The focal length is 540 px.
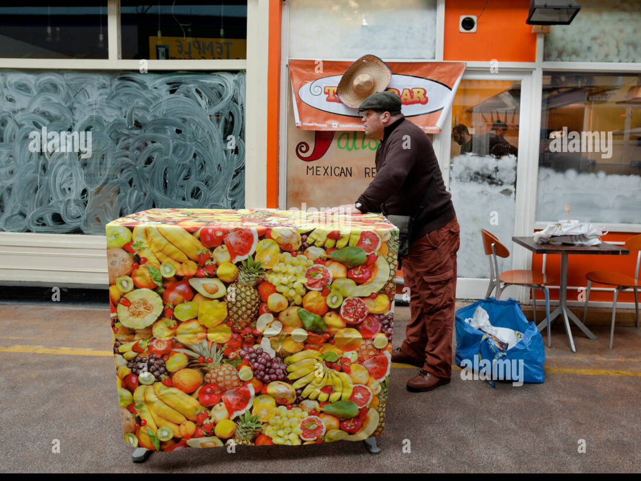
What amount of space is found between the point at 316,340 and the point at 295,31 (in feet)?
14.0

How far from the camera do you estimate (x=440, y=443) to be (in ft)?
10.1

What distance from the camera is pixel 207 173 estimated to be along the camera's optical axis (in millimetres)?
6221

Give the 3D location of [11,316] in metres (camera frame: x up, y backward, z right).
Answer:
(-0.78, -5.52, -3.18)

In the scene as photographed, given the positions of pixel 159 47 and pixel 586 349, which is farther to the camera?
pixel 159 47

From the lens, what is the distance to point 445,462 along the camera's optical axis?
9.45 ft

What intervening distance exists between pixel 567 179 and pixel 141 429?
5.13m

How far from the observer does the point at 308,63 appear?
588 centimetres

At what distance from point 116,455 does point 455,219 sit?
2641mm

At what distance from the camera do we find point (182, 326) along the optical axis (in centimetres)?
267

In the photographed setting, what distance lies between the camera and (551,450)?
300 cm

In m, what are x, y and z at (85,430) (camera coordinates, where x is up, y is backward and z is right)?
(-1.12, -3.15, -1.39)

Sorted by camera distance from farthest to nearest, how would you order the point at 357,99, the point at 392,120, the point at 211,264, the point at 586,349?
the point at 357,99 → the point at 586,349 → the point at 392,120 → the point at 211,264

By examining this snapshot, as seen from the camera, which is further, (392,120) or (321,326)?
(392,120)

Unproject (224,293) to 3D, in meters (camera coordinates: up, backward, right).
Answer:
(-0.26, -2.67, -0.48)

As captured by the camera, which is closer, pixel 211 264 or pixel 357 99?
pixel 211 264

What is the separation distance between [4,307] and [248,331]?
4.43 m

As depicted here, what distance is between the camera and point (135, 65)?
20.1ft

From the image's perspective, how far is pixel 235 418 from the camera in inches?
109

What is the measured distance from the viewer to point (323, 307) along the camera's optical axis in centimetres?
273

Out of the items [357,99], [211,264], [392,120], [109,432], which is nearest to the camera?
[211,264]

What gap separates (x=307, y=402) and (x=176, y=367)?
69cm

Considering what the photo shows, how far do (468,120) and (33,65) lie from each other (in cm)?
499
